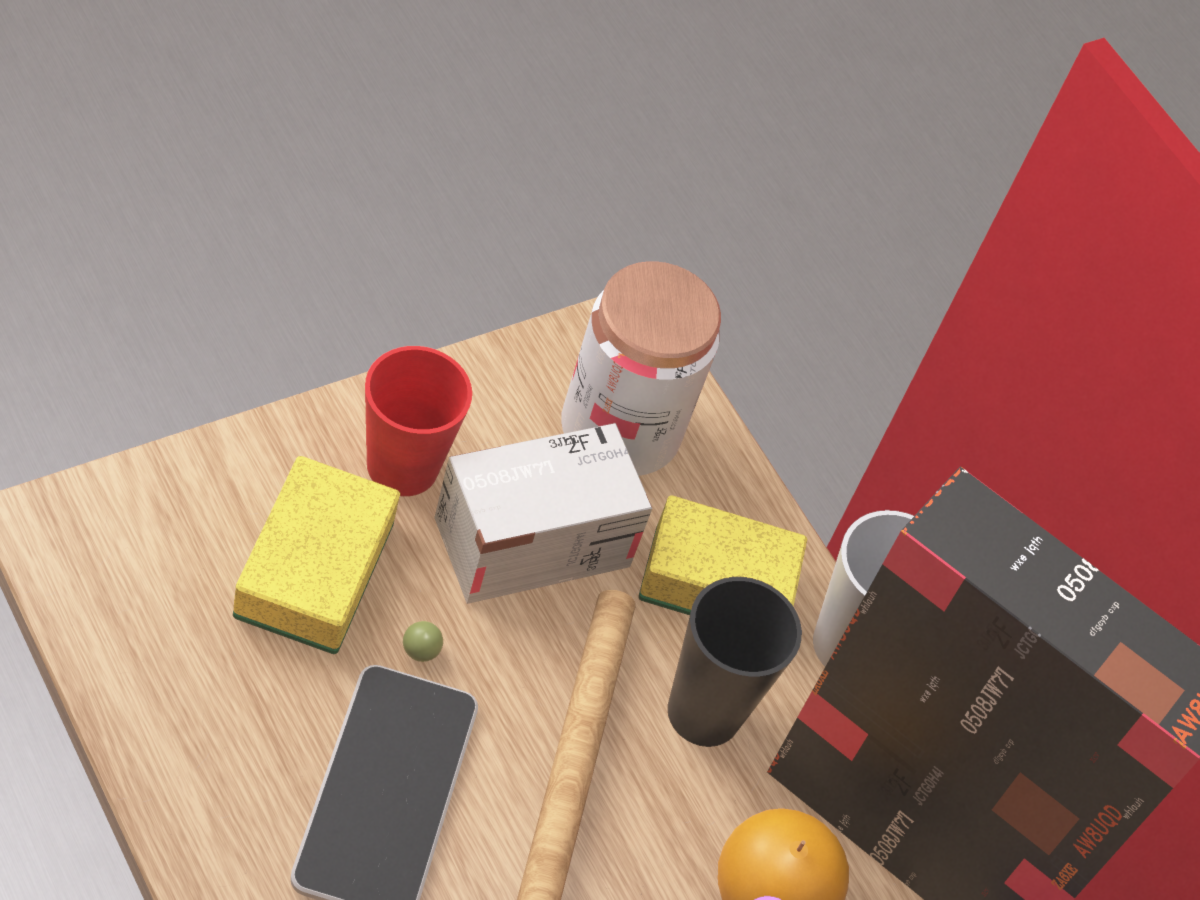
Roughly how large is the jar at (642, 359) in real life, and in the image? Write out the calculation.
Actual span: about 11.1 cm
Endpoints: (617, 427), (678, 267)
Span in the image = sqrt((678 - 617)^2 + (427 - 267)^2) = 171 px
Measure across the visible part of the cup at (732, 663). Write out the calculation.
Actual span: about 6.2 cm
Endpoints: (681, 650), (780, 675)
Span in the image = sqrt((780 - 681)^2 + (675 - 650)^2) = 102 px
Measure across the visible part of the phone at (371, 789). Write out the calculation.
Actual span: about 7.5 cm
Endpoints: (325, 775), (445, 812)
Span in the image = sqrt((445 - 325)^2 + (812 - 775)^2) = 126 px
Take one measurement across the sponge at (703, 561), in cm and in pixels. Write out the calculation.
Actual span: about 9.6 cm
Endpoints: (651, 546), (796, 590)
Span in the image = sqrt((796 - 651)^2 + (590 - 546)^2) = 152 px
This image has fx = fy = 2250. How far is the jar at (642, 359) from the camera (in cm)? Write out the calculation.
Depth = focal length * actual span / span in the image = 2250 * 11.1 / 171 = 146.1 cm
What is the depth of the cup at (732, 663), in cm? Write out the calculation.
Depth = focal length * actual span / span in the image = 2250 * 6.2 / 102 = 136.8 cm
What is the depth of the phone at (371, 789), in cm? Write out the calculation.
Depth = focal length * actual span / span in the image = 2250 * 7.5 / 126 = 133.9 cm
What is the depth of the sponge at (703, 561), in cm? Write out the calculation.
Depth = focal length * actual span / span in the image = 2250 * 9.6 / 152 = 142.1 cm
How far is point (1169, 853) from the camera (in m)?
1.90
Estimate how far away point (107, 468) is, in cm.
143.5
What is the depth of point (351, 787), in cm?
133.3
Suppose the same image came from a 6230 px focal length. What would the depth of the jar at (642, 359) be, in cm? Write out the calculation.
Depth = focal length * actual span / span in the image = 6230 * 11.1 / 171 = 404.4 cm
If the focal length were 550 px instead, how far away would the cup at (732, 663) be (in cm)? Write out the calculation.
Depth = focal length * actual span / span in the image = 550 * 6.2 / 102 = 33.4 cm
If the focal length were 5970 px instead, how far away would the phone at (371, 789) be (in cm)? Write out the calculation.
Depth = focal length * actual span / span in the image = 5970 * 7.5 / 126 = 355.4 cm
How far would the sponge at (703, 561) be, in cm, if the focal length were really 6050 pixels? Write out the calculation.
Depth = focal length * actual span / span in the image = 6050 * 9.6 / 152 = 382.1 cm
